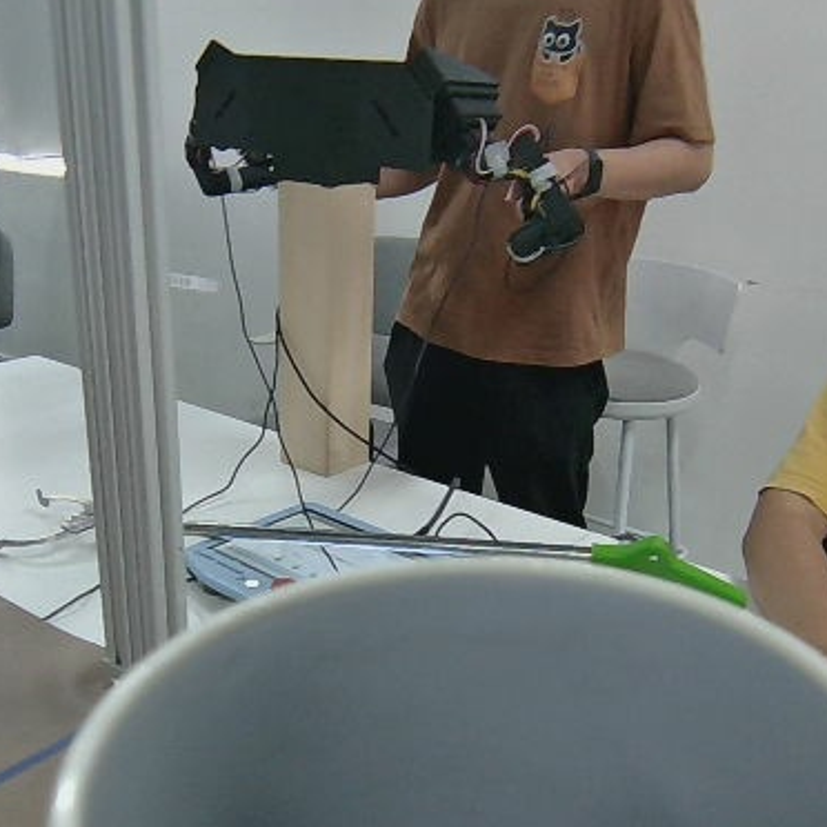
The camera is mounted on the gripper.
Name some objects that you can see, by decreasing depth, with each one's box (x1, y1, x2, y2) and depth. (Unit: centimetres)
white stool: [602, 258, 745, 551]; 218.9 cm
wooden post: [278, 182, 376, 476]; 135.4 cm

